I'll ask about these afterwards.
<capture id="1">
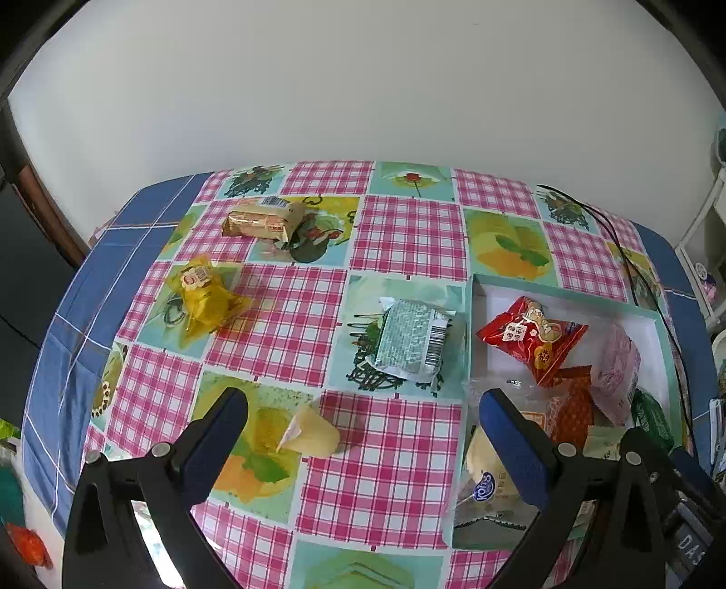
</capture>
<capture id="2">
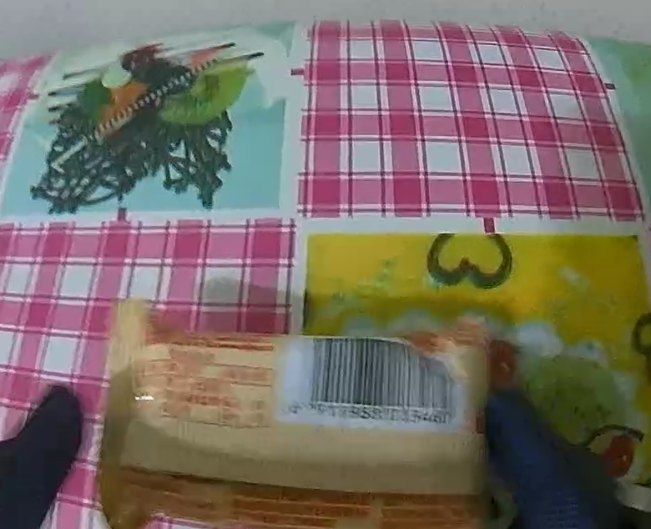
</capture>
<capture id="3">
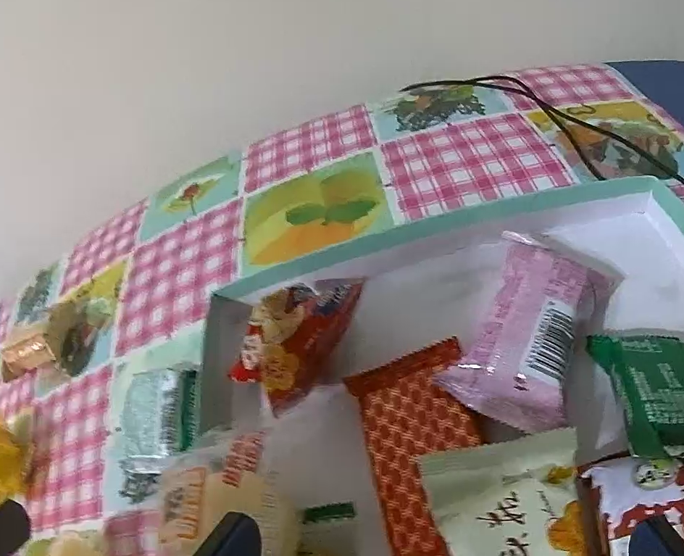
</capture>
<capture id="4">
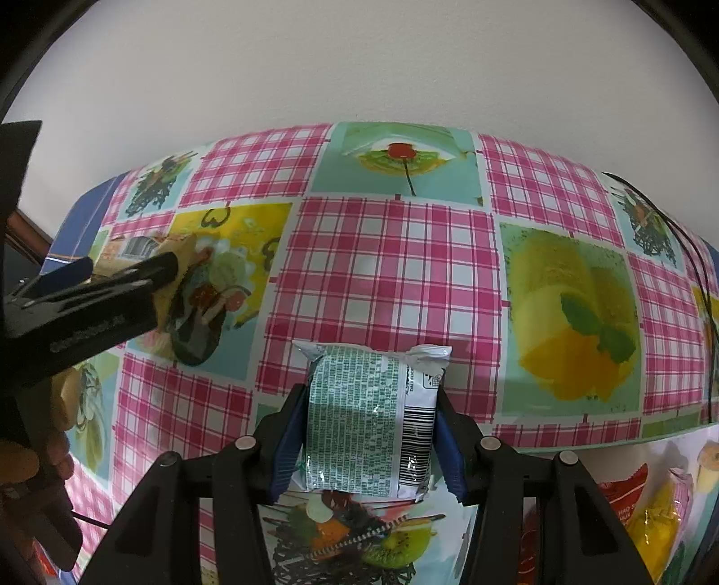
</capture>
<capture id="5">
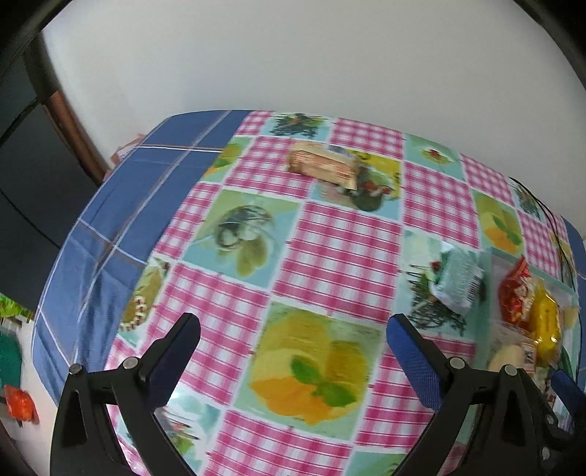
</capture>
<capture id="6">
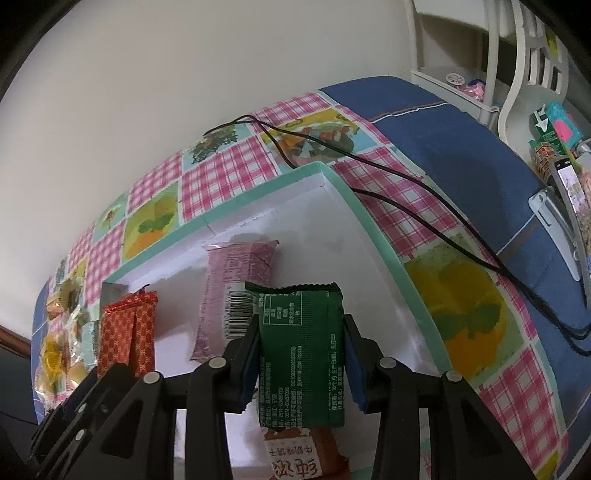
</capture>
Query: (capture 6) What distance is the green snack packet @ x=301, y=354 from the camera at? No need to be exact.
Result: 10 centimeters, roughly.
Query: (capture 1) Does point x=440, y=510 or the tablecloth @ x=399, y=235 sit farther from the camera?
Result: The tablecloth @ x=399, y=235, by depth.
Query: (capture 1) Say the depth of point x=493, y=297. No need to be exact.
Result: Looks like 25 centimeters.
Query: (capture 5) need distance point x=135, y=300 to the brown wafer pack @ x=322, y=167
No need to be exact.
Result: Roughly 28 centimeters.
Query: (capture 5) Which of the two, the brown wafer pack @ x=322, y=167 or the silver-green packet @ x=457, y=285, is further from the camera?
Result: Looks like the brown wafer pack.
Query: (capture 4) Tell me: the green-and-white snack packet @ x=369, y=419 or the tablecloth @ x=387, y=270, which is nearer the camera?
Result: The green-and-white snack packet sits closer.
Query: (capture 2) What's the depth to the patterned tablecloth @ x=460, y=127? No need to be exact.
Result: The patterned tablecloth @ x=460, y=127 sits about 17 centimeters away.
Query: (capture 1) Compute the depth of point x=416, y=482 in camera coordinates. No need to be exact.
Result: About 18 centimeters from the camera.
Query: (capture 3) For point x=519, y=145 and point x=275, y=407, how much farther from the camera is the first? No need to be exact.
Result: Looks like 12 centimeters.
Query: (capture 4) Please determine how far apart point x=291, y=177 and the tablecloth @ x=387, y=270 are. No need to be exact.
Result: ~10 centimeters
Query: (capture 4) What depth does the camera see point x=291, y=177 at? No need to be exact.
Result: I'd say 17 centimeters.
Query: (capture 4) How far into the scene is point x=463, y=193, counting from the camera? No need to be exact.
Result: It's about 16 centimeters away.
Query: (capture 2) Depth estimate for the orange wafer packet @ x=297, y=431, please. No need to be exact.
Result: Close to 10 centimeters.
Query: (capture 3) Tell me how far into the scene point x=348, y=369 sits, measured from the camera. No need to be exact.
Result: That's 24 centimeters.
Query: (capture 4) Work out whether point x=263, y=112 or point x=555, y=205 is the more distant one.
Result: Point x=263, y=112, it's more distant.
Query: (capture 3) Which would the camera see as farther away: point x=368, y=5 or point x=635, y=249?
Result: Point x=368, y=5, I'd say.
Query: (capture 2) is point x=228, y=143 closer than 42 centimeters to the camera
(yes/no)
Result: yes
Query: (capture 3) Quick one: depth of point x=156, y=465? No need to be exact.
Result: Around 23 centimeters.
